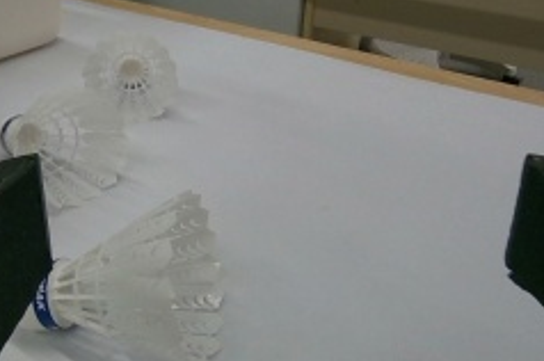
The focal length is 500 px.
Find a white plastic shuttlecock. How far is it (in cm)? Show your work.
Position in the image: (131, 67)
Opposite edges: (99, 44), (168, 104)
Apparent size = √((168 - 99)² + (104 - 44)²) = 91 px
Real size ≈ 6.2 cm
Distance from the camera = focal length · real size / apparent size = 500 · 6.2 / 91 = 34.1 cm
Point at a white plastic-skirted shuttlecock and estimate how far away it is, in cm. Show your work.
Position in the image: (69, 126)
Opposite edges: (40, 99), (101, 190)
Apparent size = √((101 - 40)² + (190 - 99)²) = 110 px
Real size ≈ 6.2 cm
Distance from the camera = focal length · real size / apparent size = 500 · 6.2 / 110 = 28.2 cm
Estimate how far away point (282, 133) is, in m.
0.338
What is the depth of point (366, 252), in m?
0.237
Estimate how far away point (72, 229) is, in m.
0.243
